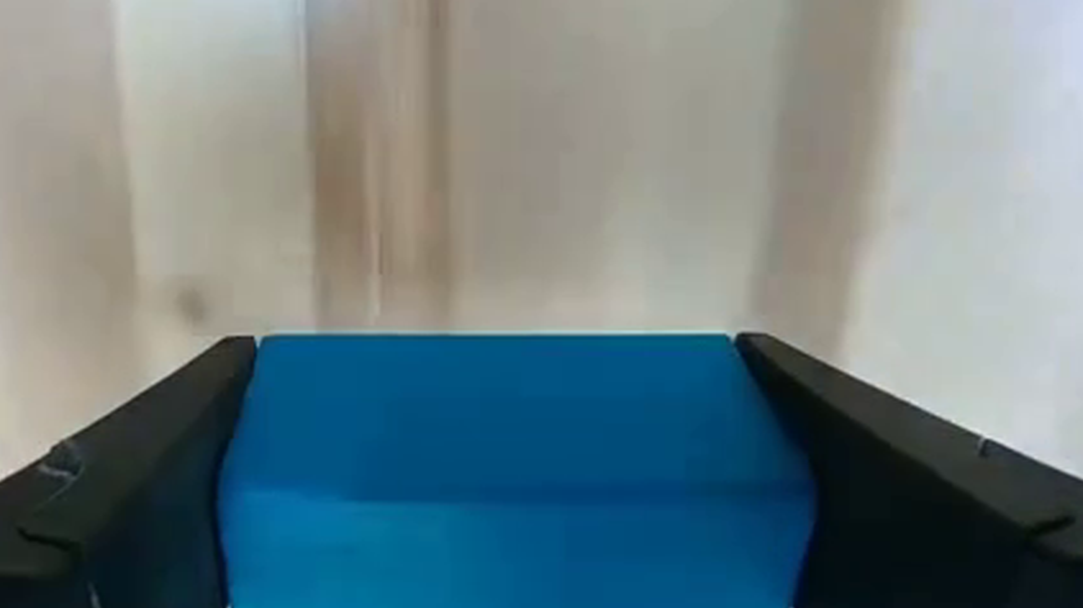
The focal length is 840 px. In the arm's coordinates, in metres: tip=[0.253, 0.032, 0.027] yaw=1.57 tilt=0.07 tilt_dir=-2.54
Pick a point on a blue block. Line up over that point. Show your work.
Blue block: at (522, 501)
Where the gripper would land: (515, 378)
Gap right in the picture ≈ -0.001 m
Gap up in the picture ≈ 0.002 m
Picture right, in the arm's axes = (cos(yaw), sin(yaw)) = (cos(1.57), sin(1.57)) = (0.001, 1.000)
Picture up, in the arm's axes = (-sin(yaw), cos(yaw)) = (-1.000, 0.001)
Move = gap right × picture right + gap up × picture up = -0.001 × (0.001, 1.000) + 0.002 × (-1.000, 0.001) = (-0.002, -0.001) m
New position = tip + move = (0.253, 0.032) + (-0.002, -0.001) = (0.251, 0.031) m
Distance to move = √((-0.002)² + (-0.001)²) = 0.002 m
Lined up to begin with (within 0.02 m)? 0.002 < 0.02, so yes
